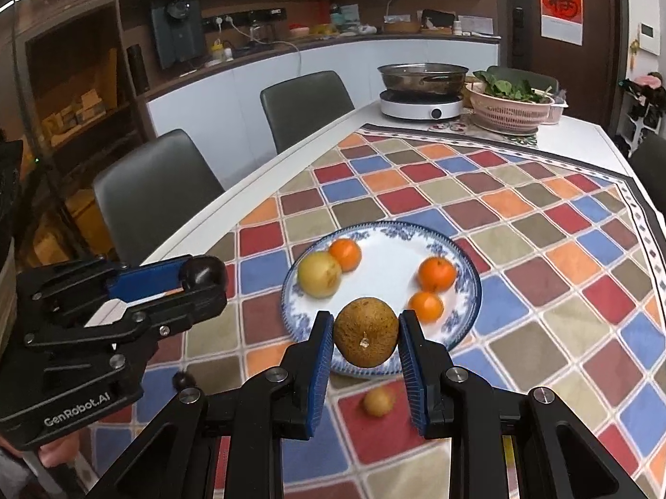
Q: If they were matching objects, which would take up more pixels in this wrist-camera shot, the brown rough-skinned fruit located at (367, 323) or the brown round fruit located at (378, 401)?
[1] the brown rough-skinned fruit
[2] the brown round fruit
A: [1] the brown rough-skinned fruit
Q: If the brown rough-skinned fruit located at (367, 323) and the brown round fruit located at (378, 401) were lined up directly in front of the lens without changing how far each is from it, which would stay fully visible, the brown round fruit located at (378, 401) or the brown rough-skinned fruit located at (367, 323)?
[1] the brown rough-skinned fruit
[2] the brown round fruit
A: [1] the brown rough-skinned fruit
Q: Which of the brown round fruit located at (378, 401) or the brown rough-skinned fruit located at (367, 323) sits with a smaller gap to the image's upper border?
[1] the brown rough-skinned fruit
[2] the brown round fruit
A: [1] the brown rough-skinned fruit
